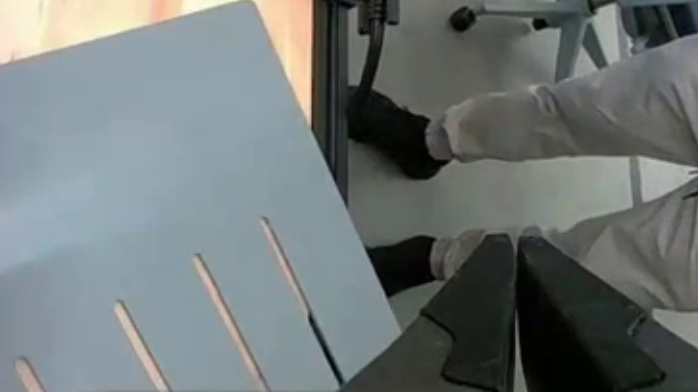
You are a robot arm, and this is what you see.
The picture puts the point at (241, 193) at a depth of 0.266 meters.
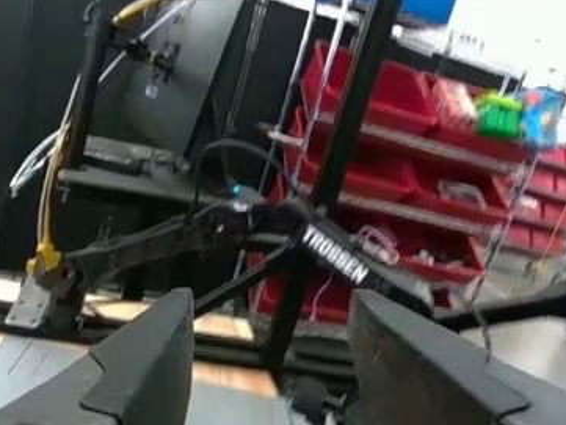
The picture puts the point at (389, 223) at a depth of 2.626 meters.
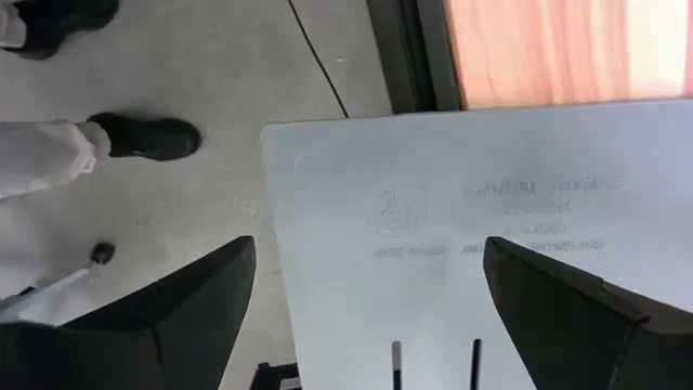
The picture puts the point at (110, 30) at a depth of 0.878 meters.
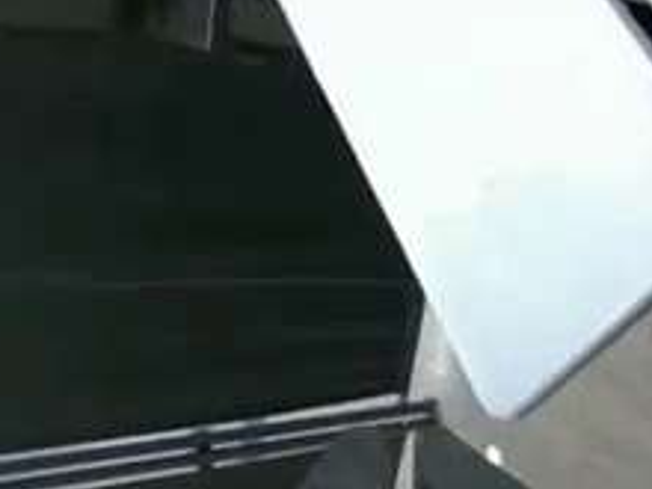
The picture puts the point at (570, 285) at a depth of 0.118 meters.
